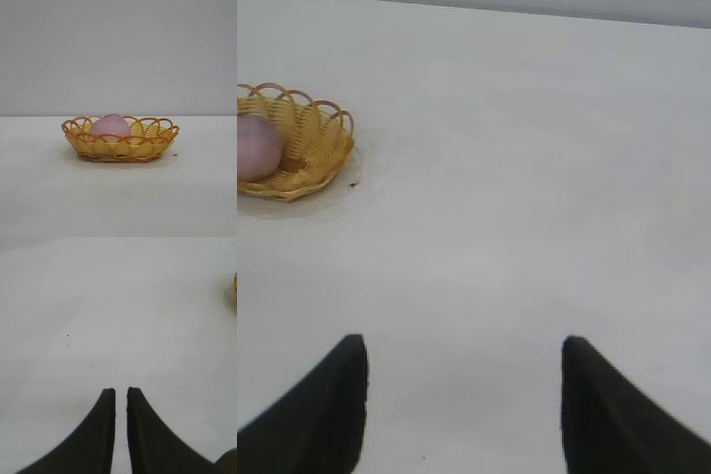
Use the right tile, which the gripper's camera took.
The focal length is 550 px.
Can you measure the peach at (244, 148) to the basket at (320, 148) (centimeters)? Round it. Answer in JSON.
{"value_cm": 7}
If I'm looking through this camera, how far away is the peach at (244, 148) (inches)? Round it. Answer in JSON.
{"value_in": 17}
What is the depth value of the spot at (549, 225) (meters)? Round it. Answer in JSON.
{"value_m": 0.44}
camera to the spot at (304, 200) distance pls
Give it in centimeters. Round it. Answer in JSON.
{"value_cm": 46}
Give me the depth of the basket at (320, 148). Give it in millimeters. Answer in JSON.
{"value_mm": 486}
